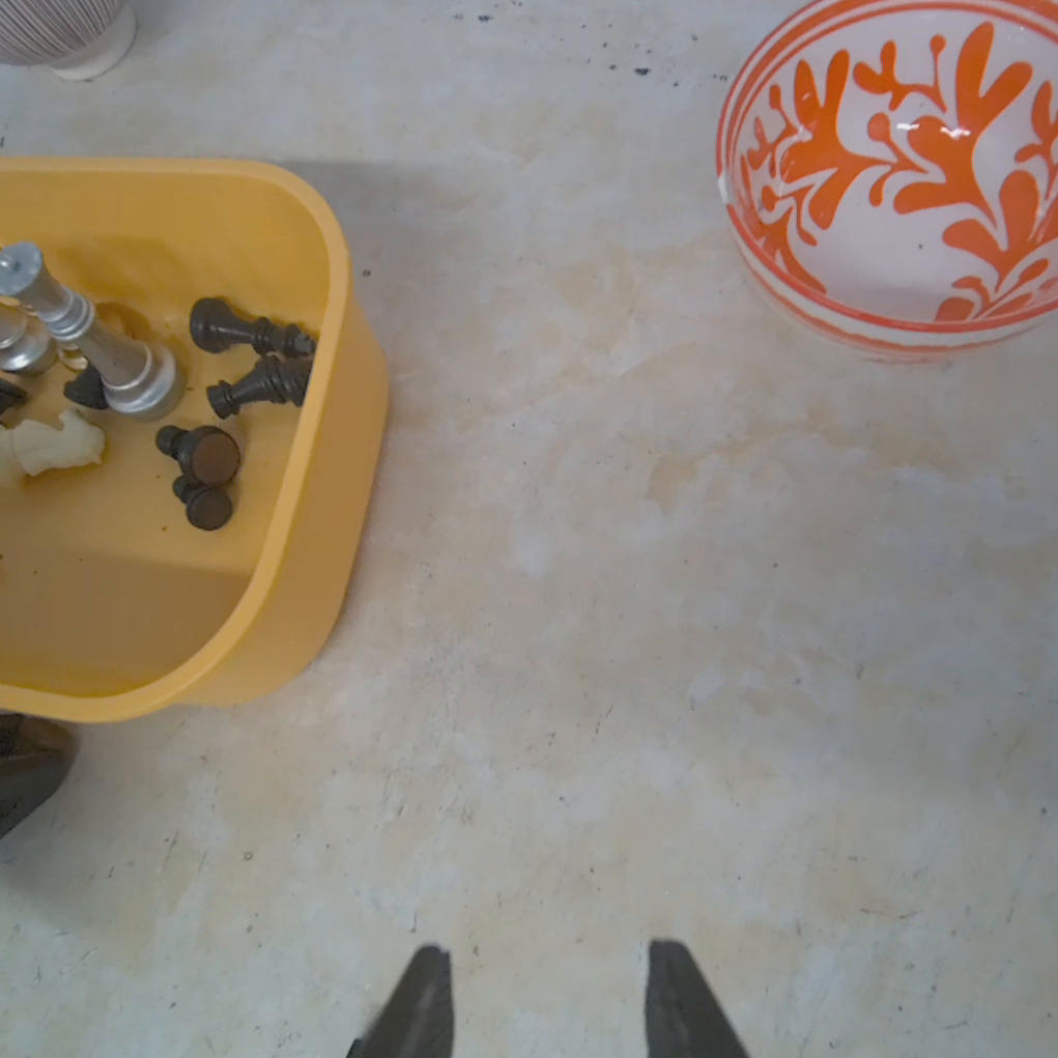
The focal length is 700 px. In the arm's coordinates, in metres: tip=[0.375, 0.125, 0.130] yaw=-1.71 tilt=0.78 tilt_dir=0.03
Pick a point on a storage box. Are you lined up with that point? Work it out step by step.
Storage box: pixel (323, 546)
Going straight down, the gripper lands at: (622, 864)
Gap right in the picture ≈ -0.088 m
Gap up in the picture ≈ 0.086 m
Picture right, in the arm's axes = (cos(yaw), sin(yaw)) = (cos(-1.71), sin(-1.71)) = (-0.139, -0.990)
Picture up, in the arm's axes = (-sin(yaw), cos(yaw)) = (0.990, -0.139)
Move = gap right × picture right + gap up × picture up = -0.088 × (-0.139, -0.990) + 0.086 × (0.990, -0.139) = (0.097, 0.075) m
New position = tip + move = (0.375, 0.125) + (0.097, 0.075) = (0.472, 0.200) m
Length of the move = √(0.097² + 0.075²) = 0.123 m
Lined up (within 0.02 m)? 0.123 ≥ 0.02, so no
